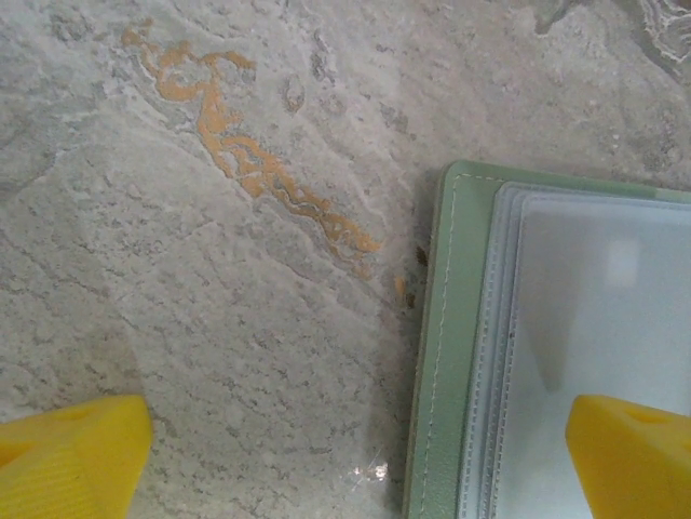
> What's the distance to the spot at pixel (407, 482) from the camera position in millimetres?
101mm.
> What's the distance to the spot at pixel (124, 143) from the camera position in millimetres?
90mm.
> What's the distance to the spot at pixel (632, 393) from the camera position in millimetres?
101mm.
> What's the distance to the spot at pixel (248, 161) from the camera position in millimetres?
95mm.
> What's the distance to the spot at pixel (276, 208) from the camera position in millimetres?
96mm.
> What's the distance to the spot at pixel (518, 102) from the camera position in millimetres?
103mm.
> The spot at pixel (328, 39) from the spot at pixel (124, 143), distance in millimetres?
50mm.
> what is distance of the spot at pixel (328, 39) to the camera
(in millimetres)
95mm.
